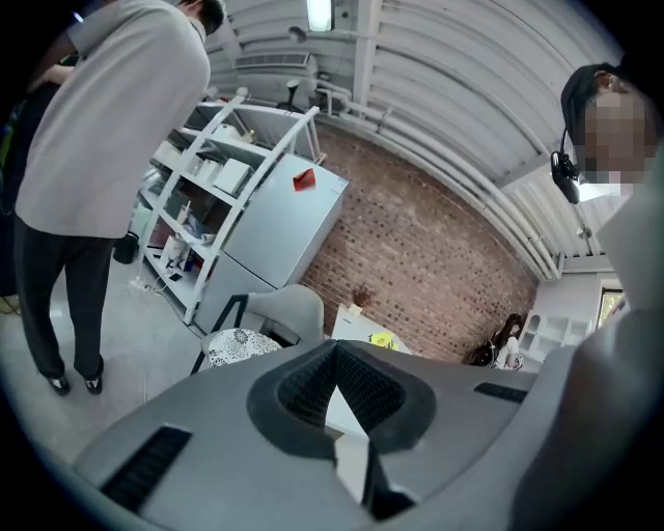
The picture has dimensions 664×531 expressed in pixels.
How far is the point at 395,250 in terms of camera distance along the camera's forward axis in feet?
5.189

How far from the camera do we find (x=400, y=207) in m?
1.601

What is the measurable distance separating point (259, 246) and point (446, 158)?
204.0cm

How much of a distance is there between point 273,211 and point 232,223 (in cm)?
30.4

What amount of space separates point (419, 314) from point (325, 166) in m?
1.984

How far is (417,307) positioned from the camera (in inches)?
60.89

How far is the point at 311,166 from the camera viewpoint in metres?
0.992

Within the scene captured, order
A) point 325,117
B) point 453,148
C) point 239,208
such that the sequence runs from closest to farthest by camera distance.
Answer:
point 239,208 < point 453,148 < point 325,117

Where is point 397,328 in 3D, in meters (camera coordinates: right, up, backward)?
(0.694, -0.694, -1.542)

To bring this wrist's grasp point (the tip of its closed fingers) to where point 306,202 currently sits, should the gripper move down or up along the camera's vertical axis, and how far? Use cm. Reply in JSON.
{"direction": "up", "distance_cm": 45.5}

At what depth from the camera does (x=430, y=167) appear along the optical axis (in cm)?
145.1

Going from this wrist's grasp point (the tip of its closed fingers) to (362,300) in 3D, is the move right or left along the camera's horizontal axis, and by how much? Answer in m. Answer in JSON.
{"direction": "right", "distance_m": 0.222}

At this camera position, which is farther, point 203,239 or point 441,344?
point 441,344

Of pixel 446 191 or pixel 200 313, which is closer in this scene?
pixel 200 313

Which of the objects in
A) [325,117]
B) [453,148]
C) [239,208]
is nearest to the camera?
[239,208]

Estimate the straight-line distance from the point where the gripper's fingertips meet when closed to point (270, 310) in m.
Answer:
0.897

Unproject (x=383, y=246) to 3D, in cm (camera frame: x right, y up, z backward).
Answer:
(52.5, 18.2, -158.7)

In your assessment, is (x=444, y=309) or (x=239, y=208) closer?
(x=239, y=208)

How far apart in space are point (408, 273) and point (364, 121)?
1.765 metres

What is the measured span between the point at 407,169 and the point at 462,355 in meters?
2.435

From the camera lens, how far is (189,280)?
3.825ft

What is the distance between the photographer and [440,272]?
155.9 centimetres

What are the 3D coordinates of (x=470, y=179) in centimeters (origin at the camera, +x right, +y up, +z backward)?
(154.9, 94.7, -130.4)

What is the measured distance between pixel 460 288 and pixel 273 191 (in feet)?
7.036

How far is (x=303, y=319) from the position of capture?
2.894 feet

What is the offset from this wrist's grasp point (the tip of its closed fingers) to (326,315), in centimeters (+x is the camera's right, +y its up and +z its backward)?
(-7.8, -48.8, -146.3)

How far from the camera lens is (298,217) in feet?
3.220
